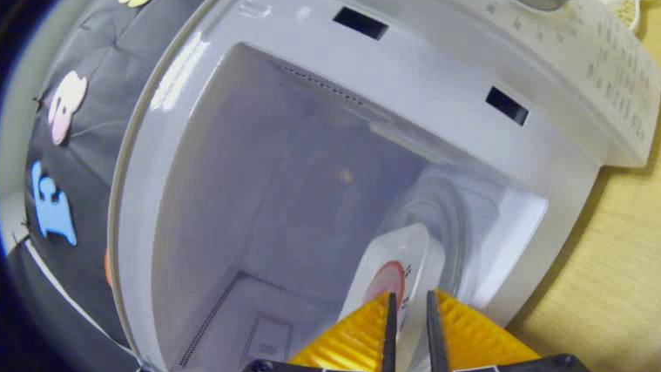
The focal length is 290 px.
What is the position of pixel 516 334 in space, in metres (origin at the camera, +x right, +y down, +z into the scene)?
(0.111, 0.111, 0.125)

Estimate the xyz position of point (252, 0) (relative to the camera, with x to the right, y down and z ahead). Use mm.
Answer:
(-41, -90, 94)

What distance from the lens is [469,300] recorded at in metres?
0.13

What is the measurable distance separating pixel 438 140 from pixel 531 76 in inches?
2.16

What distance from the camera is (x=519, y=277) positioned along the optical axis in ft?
0.38

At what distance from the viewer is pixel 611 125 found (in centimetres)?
7.2

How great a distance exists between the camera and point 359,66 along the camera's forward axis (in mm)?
103

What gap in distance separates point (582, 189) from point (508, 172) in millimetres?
55

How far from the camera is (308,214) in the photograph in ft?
1.49

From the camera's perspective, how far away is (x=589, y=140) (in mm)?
92

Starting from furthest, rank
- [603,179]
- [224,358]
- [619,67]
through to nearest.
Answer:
[224,358], [603,179], [619,67]

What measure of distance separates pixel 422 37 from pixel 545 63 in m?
0.05

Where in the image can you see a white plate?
[389,266]

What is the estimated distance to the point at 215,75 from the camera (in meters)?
0.11

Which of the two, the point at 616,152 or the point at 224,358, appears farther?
the point at 224,358

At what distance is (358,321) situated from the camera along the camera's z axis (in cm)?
10.6

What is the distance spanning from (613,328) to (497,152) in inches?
4.87
